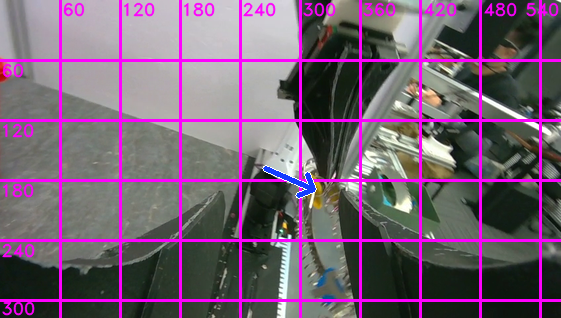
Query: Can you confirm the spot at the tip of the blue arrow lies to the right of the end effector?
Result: Yes.
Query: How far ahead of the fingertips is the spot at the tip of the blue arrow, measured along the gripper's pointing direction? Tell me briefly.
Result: Looks like 6.5 centimetres.
